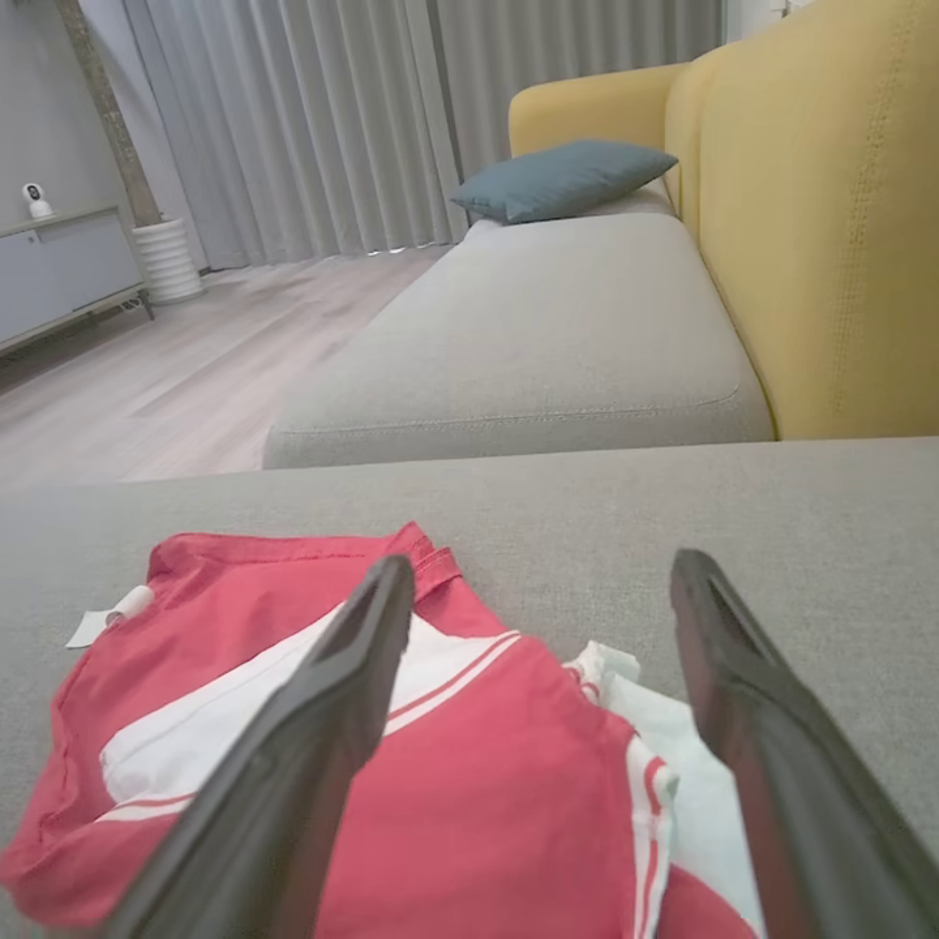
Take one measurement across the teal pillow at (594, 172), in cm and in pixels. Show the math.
Real span: about 56.0 cm
Edge pixels: (463, 207), (667, 153)
Apparent span = sqrt((667 - 463)^2 + (207 - 153)^2) = 211 px
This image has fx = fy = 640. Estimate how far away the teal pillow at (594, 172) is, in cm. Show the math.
Distance = focal length * real span / apparent span = 640 * 56.0 / 211 = 169.9 cm
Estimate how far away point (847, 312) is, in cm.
52.3
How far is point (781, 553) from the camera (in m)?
0.335
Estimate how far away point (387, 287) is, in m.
2.902
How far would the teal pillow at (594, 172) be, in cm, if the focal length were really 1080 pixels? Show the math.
Distance = focal length * real span / apparent span = 1080 * 56.0 / 211 = 286.6 cm
